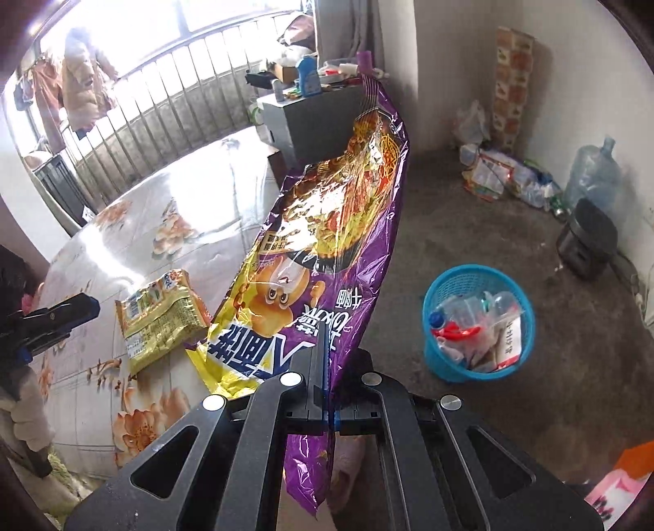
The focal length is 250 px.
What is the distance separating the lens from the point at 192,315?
0.197 meters

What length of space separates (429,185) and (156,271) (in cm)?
105.0

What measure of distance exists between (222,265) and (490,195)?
1086 millimetres

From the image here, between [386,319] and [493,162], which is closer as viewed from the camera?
[386,319]

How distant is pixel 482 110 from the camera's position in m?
0.951

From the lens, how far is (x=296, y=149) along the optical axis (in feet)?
3.145

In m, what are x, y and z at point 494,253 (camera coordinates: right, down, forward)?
(0.558, -0.055, 0.752)

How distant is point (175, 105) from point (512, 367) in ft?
8.544

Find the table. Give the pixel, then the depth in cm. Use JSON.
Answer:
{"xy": [134, 228], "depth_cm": 32.5}

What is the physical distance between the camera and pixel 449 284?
1.672 feet

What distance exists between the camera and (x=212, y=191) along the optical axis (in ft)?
1.108

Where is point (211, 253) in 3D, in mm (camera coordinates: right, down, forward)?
(-140, -18, 260)

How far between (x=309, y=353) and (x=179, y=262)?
0.245m

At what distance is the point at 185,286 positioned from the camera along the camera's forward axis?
213 mm

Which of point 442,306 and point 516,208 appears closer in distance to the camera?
point 442,306

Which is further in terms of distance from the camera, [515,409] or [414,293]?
[414,293]

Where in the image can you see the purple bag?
[327, 228]

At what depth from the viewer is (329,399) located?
0.245 feet

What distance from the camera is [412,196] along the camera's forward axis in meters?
0.968
